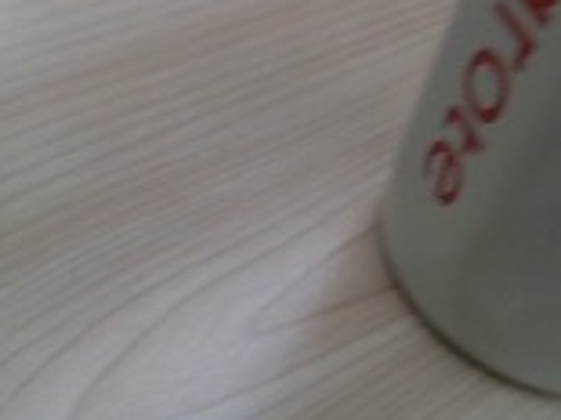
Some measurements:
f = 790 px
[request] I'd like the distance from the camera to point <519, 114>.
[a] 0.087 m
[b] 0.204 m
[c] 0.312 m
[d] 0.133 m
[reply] [d]
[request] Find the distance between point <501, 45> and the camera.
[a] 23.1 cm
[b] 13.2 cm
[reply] [b]
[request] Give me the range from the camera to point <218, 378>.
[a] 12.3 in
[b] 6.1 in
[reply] [b]
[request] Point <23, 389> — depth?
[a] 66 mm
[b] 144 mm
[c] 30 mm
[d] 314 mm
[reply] [b]
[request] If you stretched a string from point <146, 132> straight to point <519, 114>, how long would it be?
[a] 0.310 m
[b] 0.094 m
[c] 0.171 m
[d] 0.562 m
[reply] [b]
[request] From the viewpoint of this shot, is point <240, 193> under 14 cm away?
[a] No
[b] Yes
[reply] [a]
